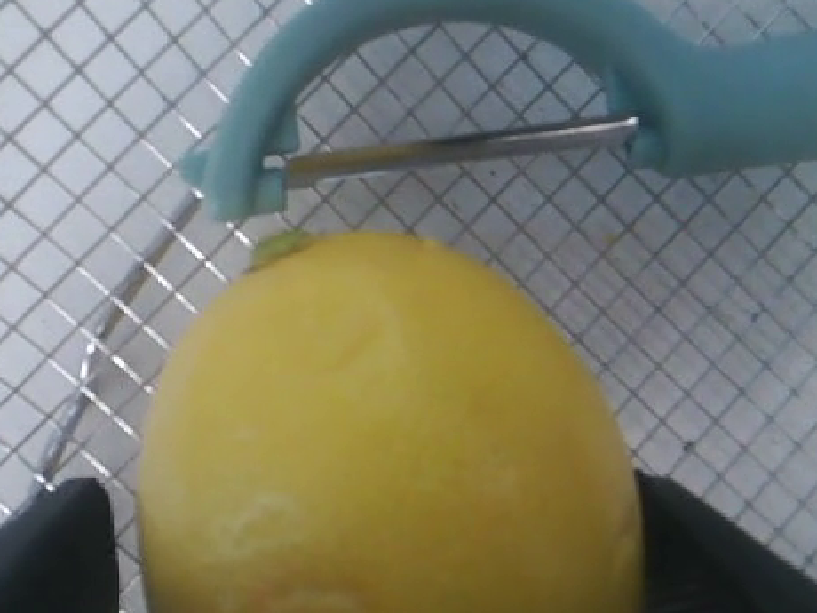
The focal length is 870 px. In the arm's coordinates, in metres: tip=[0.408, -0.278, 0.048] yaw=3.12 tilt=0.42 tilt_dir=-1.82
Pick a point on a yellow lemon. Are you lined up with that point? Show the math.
Yellow lemon: pixel (389, 505)
Going straight down, the gripper lands at: (369, 540)
Error right in the image ≈ -0.002 m
Error up in the image ≈ 0.012 m
Image right, in the arm's axes = (cos(yaw), sin(yaw)) = (cos(3.12), sin(3.12)) = (-1.000, 0.022)
Image up, in the arm's axes = (-sin(yaw), cos(yaw)) = (-0.022, -1.000)
Move = error right · image right + error up · image up = -0.002 · (-1.000, 0.022) + 0.012 · (-0.022, -1.000) = (0.002, -0.012) m
New position = tip + move = (0.408, -0.278) + (0.002, -0.012) = (0.410, -0.290) m
Distance to move = √(0.002² + (-0.012)²) = 0.012 m
Lined up (within 0.02 m)? 0.012 < 0.02, so yes
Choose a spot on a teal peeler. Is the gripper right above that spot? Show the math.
Teal peeler: pixel (643, 70)
Going straight down, the gripper lands at: (369, 540)
Error right in the image ≈ 0.038 m
Error up in the image ≈ 0.065 m
Image right, in the arm's axes = (cos(yaw), sin(yaw)) = (cos(3.12), sin(3.12)) = (-1.000, 0.022)
Image up, in the arm's axes = (-sin(yaw), cos(yaw)) = (-0.022, -1.000)
Move = error right · image right + error up · image up = 0.038 · (-1.000, 0.022) + 0.065 · (-0.022, -1.000) = (-0.039, -0.064) m
New position = tip + move = (0.408, -0.278) + (-0.039, -0.064) = (0.369, -0.342) m
Distance to move = √((-0.039)² + (-0.064)²) = 0.075 m
Lined up (within 0.02 m)? 0.075 ≥ 0.02, so no
